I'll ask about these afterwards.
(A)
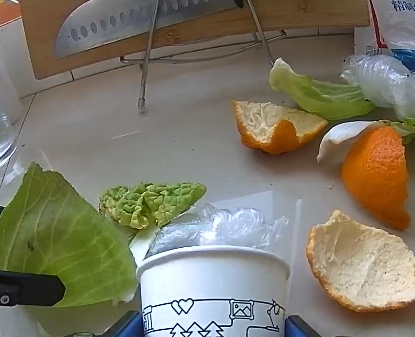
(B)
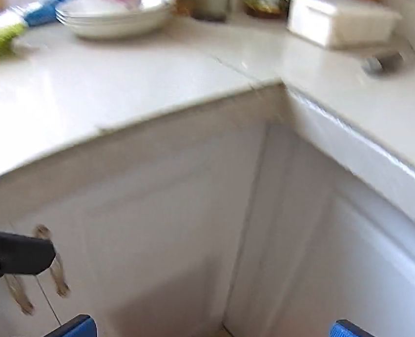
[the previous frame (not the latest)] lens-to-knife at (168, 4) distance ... 12.7 in
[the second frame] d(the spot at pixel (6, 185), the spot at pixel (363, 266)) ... 17.4 in
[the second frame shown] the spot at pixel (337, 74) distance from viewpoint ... 18.1 in
